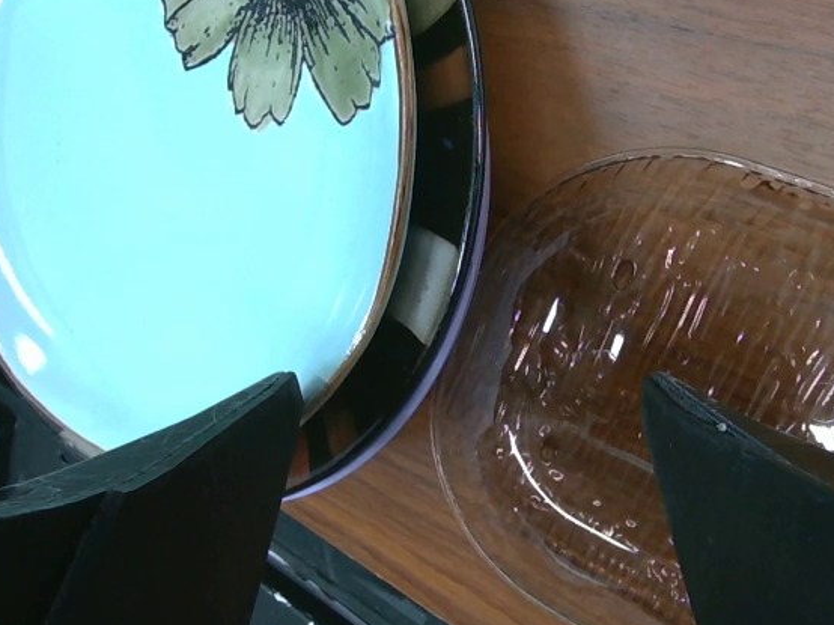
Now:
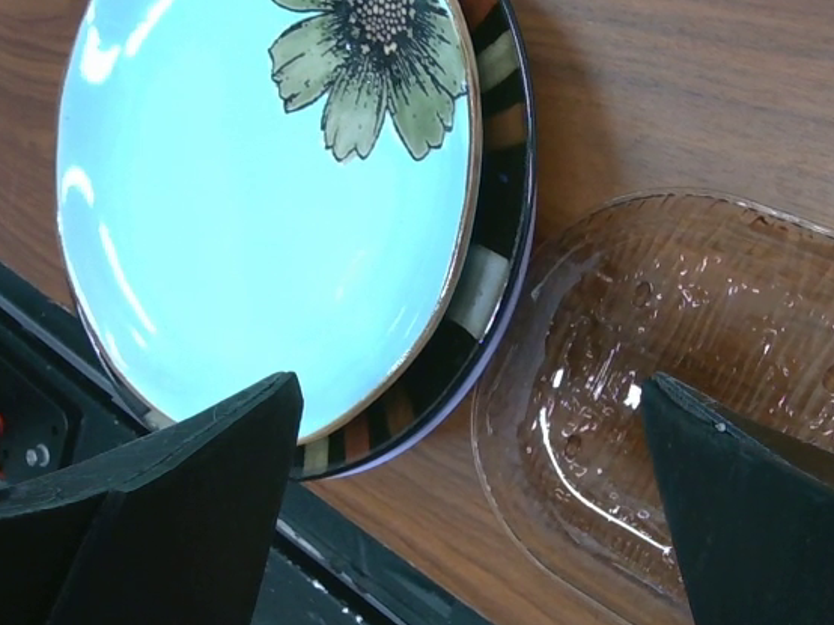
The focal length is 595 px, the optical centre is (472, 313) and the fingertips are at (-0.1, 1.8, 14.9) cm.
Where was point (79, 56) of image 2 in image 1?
out of view
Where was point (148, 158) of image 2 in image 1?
[30, 129]
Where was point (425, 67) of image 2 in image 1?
[343, 4]
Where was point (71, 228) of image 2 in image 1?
out of view
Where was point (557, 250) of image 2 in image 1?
[523, 226]
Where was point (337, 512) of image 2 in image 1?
[295, 521]
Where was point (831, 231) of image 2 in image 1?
out of view
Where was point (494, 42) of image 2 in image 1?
out of view
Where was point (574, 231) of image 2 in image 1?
[542, 202]
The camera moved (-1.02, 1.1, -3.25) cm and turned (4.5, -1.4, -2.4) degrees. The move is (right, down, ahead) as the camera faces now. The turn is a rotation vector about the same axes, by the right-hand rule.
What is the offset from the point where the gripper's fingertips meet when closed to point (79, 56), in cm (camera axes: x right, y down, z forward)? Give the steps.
In image 1: out of view, so can't triangulate
Depth by eye ≈ 23.6 cm
Right of the camera ≈ -15.9 cm
Down from the camera ≈ -10.4 cm
From the fingertips = (right, down, depth) - fingertips = (-15.9, -10.4, 23.6) - (-0.1, 1.8, 14.9) = (-15.8, -12.2, 8.7) cm
If I closed now, would that point be between the fingertips? no
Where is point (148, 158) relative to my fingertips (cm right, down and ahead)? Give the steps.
In image 1: (30, 129)
Lens distortion: small
Without the rotation = (30, 129) rotated by (-4.5, 1.4, 2.4) degrees = (68, 165)
Parallax in x = 68 - 148 = -80 px
Pixels from centre = 68 - 472 = -404 px
Depth = (focal length · move right - pixels from centre · move ahead) / parallax = (595 · (-1.02) - (-404) · (-3.25)) / (-80) = (-606.9 - 1313) / (-80) = -1919.9 / (-80) = 24.0 cm
Right of the camera ≈ -13.3 cm
Down from the camera ≈ -6.3 cm
From the fingertips = (right, down, depth) - fingertips = (-13.3, -6.3, 24.0) - (-0.1, 1.8, 14.9) = (-13.2, -8.1, 9.1) cm
If I closed now, would that point be between the fingertips? no
